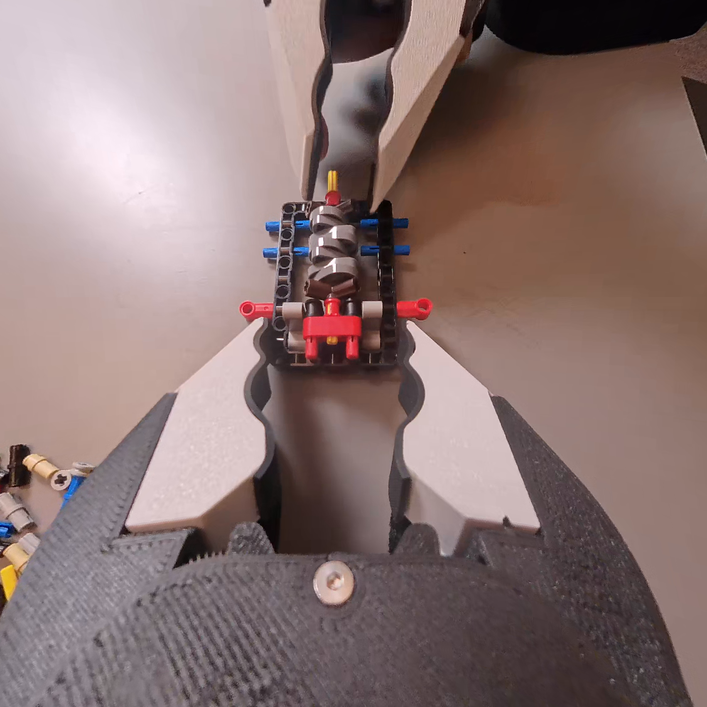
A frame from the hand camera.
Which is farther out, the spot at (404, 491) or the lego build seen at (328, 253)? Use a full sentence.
Depth comparison of the spot at (404, 491) and the lego build seen at (328, 253): the farther is the lego build seen at (328, 253).
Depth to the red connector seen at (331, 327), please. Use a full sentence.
In this image, the depth of the red connector seen at (331, 327) is roughly 0.13 meters.
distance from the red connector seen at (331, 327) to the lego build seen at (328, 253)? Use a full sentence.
As the crow flies, the red connector seen at (331, 327) to the lego build seen at (328, 253) is 0.03 meters.
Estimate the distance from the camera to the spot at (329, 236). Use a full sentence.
From the lens, the spot at (329, 236) is about 0.14 meters away.
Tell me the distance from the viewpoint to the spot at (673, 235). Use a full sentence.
From the viewpoint of this photo, the spot at (673, 235) is 0.20 meters away.
